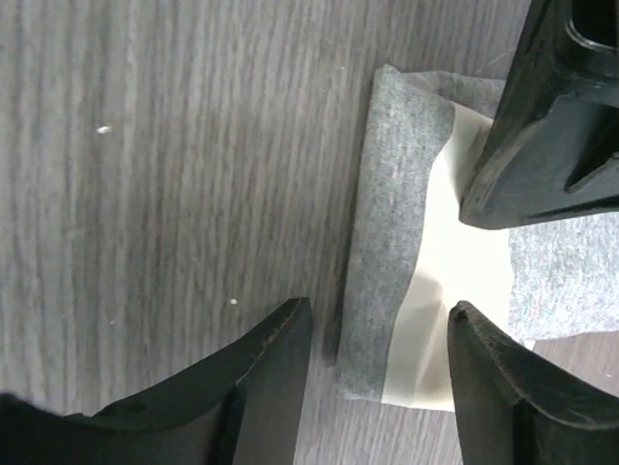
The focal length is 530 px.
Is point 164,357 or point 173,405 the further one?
point 164,357

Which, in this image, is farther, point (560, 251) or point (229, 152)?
point (560, 251)

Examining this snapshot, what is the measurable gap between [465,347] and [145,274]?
7.6cm

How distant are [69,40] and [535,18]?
91mm

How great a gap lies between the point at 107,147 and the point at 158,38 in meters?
0.025

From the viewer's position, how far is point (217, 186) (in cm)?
13.2

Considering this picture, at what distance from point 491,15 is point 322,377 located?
0.400ft

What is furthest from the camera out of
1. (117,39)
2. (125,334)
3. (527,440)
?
(125,334)

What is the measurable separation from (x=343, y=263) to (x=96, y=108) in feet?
0.246

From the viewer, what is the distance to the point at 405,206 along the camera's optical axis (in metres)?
0.144

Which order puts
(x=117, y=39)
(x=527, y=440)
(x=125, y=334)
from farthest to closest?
(x=125, y=334) > (x=117, y=39) > (x=527, y=440)

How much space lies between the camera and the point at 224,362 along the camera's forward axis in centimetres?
9.8

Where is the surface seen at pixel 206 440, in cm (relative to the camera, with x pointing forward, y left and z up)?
(6.5, 1.2, -2.5)

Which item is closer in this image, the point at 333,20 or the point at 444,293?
the point at 333,20

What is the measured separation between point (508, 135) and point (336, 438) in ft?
0.394

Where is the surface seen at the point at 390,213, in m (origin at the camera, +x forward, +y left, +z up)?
(0.144, -0.023, 0.005)

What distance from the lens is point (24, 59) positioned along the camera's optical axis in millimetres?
108

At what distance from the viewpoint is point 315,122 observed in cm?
13.7

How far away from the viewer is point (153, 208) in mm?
127

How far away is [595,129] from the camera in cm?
10.3

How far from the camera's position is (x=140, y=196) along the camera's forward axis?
125mm

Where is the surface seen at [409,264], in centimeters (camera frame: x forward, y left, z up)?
(14.8, -2.9, -0.9)

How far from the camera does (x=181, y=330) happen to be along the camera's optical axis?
140mm
